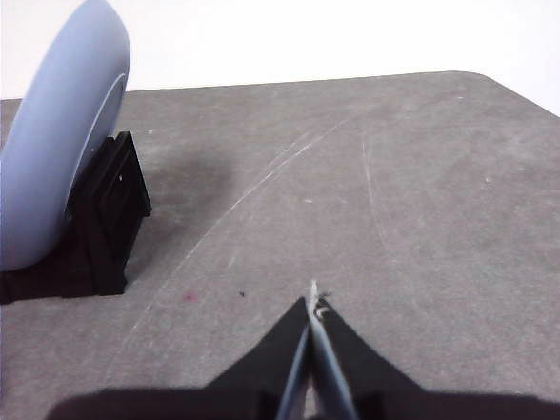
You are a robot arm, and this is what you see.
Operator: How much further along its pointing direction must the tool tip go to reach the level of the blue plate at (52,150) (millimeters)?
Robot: 117 millimeters.
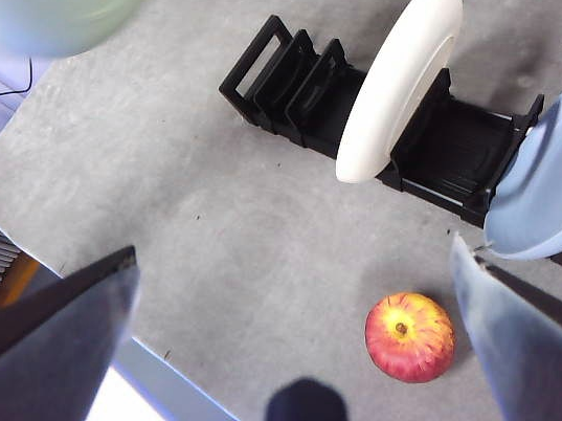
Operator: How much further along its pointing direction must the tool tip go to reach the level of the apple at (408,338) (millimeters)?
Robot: 188 millimeters.
